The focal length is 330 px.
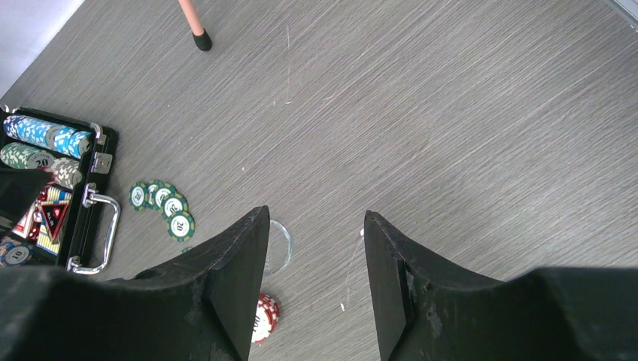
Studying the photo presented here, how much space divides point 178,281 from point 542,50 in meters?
0.351

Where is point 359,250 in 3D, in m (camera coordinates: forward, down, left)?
(0.337, 0.071, -0.040)

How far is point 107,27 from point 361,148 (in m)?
0.452

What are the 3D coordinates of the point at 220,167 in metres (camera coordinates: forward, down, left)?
(0.405, -0.018, 0.125)

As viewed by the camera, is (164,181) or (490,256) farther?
(164,181)

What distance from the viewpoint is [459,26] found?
318mm

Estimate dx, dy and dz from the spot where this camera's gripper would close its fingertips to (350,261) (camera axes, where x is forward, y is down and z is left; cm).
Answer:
(19.0, 6.7, -3.4)

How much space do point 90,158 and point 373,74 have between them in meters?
0.393

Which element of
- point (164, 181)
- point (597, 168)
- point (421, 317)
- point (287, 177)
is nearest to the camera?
point (421, 317)

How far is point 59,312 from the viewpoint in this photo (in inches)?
1.38

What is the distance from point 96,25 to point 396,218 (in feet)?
1.791

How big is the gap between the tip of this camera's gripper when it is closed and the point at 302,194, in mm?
215

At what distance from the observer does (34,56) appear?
57.0 cm

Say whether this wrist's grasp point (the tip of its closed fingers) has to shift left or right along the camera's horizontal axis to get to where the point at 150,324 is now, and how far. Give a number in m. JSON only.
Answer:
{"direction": "left", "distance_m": 0.025}

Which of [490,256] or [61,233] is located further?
[61,233]

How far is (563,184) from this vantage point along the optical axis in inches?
10.99

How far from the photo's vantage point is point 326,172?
0.356 meters

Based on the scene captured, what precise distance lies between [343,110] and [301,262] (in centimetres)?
17.4

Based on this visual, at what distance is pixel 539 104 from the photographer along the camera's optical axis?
0.290m

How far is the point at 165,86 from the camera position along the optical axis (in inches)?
17.60

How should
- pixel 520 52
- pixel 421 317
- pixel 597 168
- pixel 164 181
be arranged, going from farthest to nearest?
pixel 164 181 > pixel 520 52 > pixel 597 168 > pixel 421 317

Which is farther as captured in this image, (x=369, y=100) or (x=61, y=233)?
(x=61, y=233)

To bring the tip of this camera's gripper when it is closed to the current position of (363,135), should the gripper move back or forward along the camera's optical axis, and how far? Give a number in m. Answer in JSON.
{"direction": "forward", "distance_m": 0.195}

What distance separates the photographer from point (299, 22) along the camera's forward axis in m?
0.381

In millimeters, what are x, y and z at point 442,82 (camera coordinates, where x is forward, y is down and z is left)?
(320, -98, -120)

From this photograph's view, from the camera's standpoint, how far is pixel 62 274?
3.6 cm

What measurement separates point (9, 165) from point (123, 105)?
207 mm
